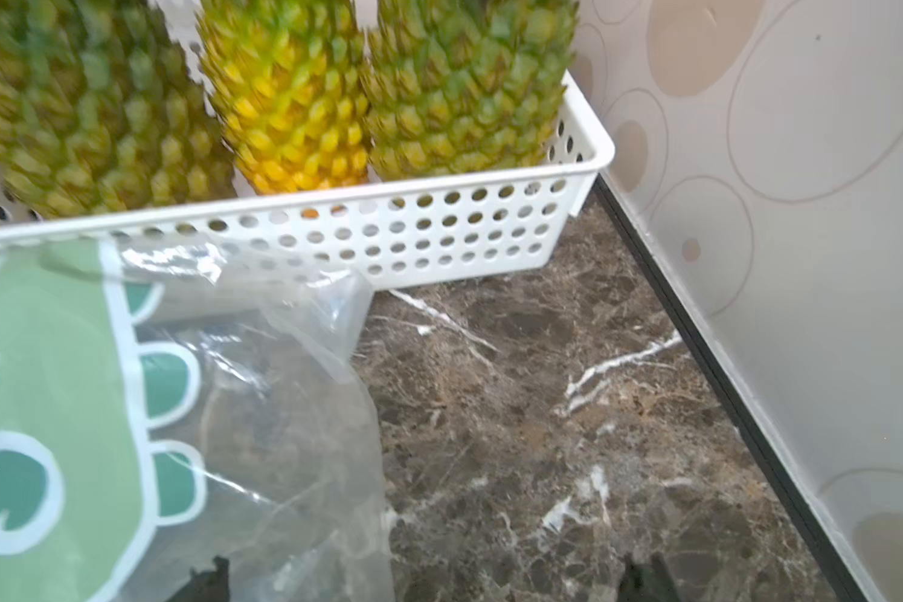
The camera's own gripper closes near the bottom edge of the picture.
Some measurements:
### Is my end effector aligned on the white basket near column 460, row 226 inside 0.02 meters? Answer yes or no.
no

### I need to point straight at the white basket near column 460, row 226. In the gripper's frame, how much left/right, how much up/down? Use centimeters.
right: 1.8 centimeters and up: 4.8 centimeters

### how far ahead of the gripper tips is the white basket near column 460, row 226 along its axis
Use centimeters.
17.0 centimeters

